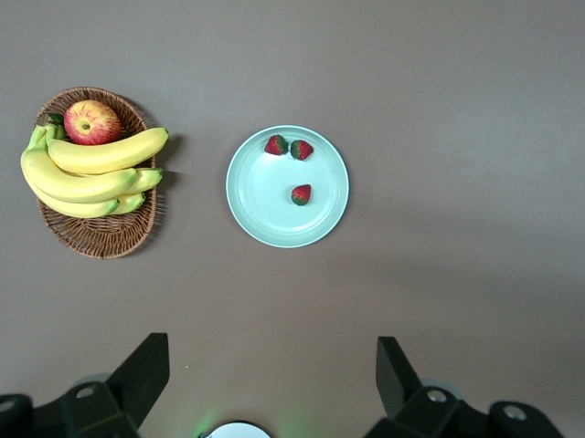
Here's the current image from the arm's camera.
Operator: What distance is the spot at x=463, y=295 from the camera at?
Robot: I'd estimate 621 mm.
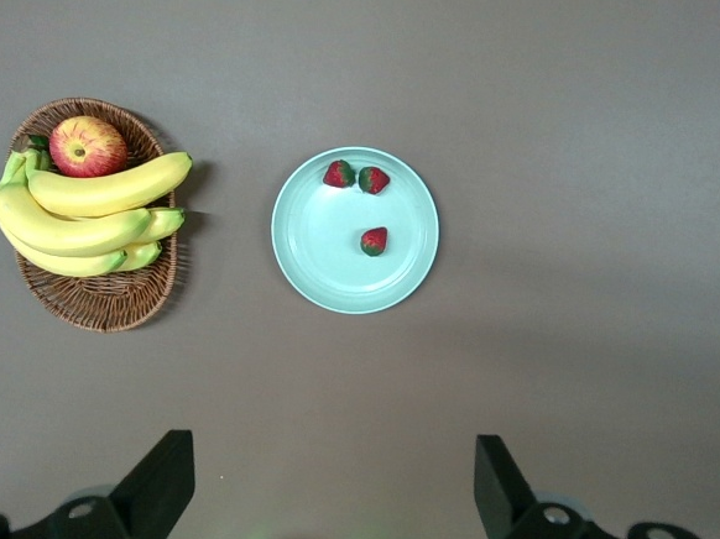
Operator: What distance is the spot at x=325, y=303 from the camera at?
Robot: I'd estimate 591 mm.
